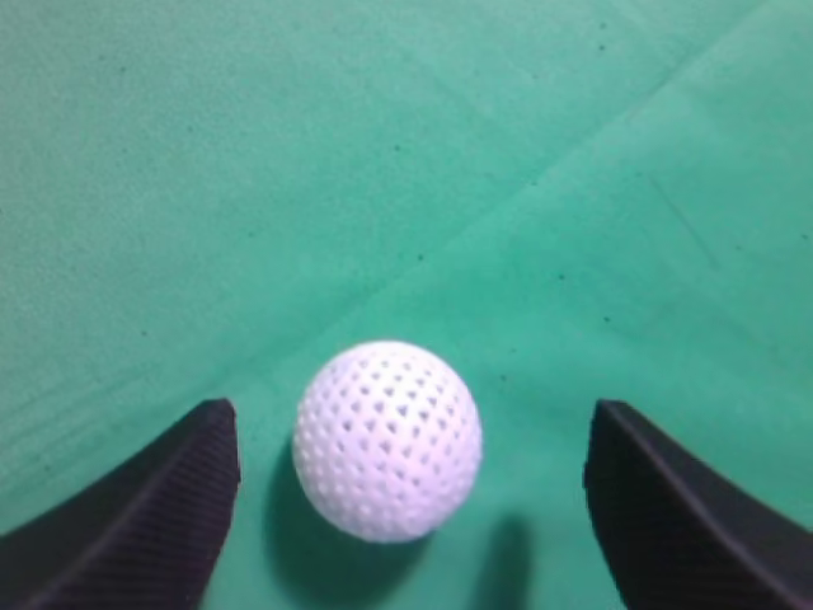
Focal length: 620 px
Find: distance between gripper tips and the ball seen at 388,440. 6 mm
